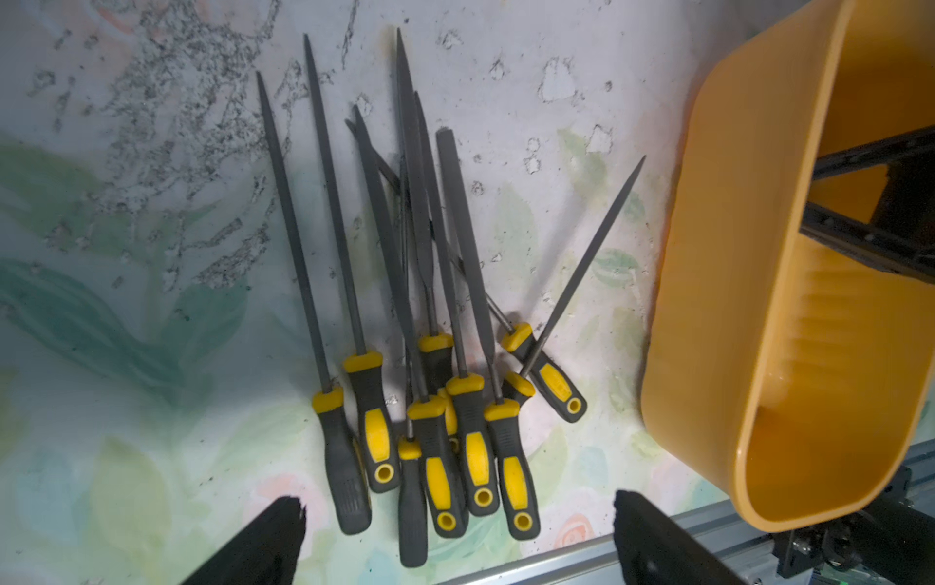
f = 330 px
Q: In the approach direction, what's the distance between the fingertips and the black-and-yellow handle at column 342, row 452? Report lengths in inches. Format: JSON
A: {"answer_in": 1.4}
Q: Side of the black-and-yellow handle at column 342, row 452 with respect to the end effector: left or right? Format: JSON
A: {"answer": "left"}
